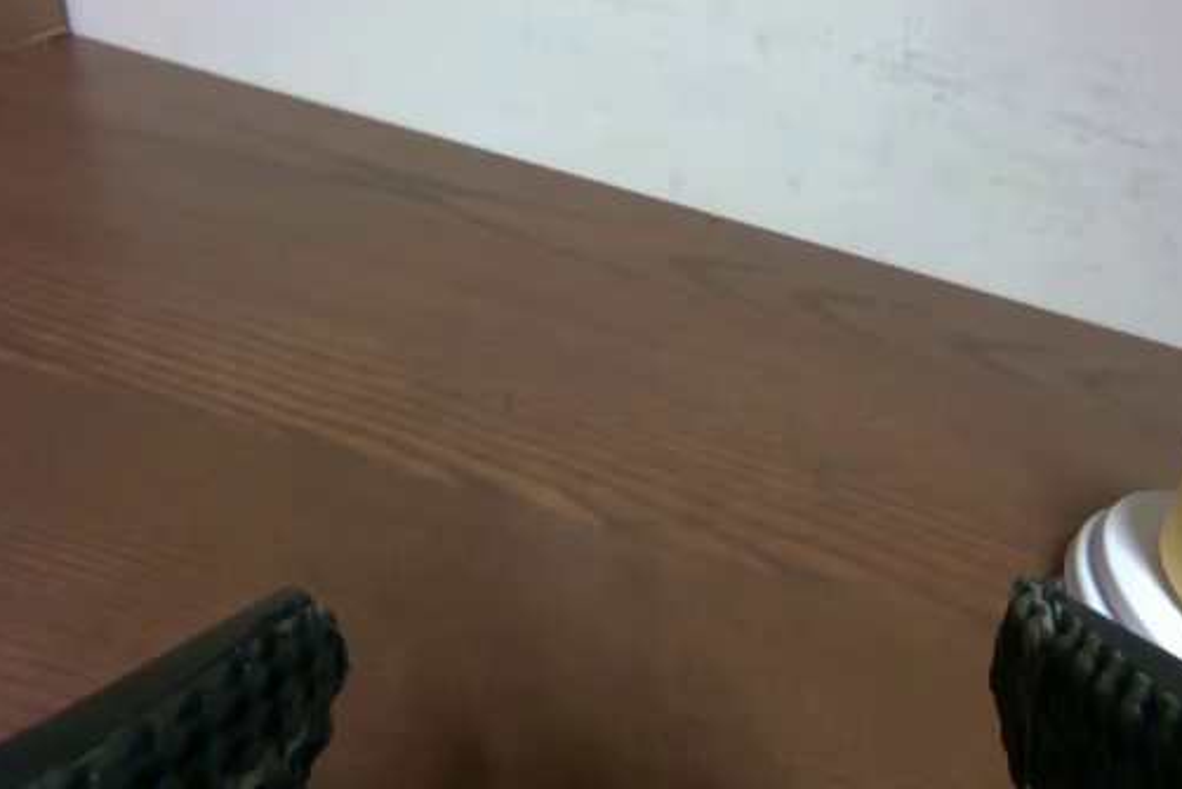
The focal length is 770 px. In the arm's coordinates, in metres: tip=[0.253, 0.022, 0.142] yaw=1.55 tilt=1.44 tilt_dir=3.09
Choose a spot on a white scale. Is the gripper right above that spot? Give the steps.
White scale: at (1117, 575)
Where the gripper would land: below the picture
Error right in the picture ≈ 0.218 m
Error up in the picture ≈ 0.152 m
Picture right, in the arm's axes = (cos(yaw), sin(yaw)) = (cos(1.55), sin(1.55)) = (0.021, 1.000)
Picture up, in the arm's axes = (-sin(yaw), cos(yaw)) = (-1.000, 0.021)
Move = error right * picture right + error up * picture up = 0.218 * (0.021, 1.000) + 0.152 * (-1.000, 0.021) = (-0.147, 0.221) m
Target = tip + move = (0.253, 0.022) + (-0.147, 0.221) = (0.106, 0.243) m
Length of the move = sqrt((-0.147)^2 + 0.221^2) = 0.265 m
Lined up (within 0.02 m)? 0.265 >= 0.02, so no
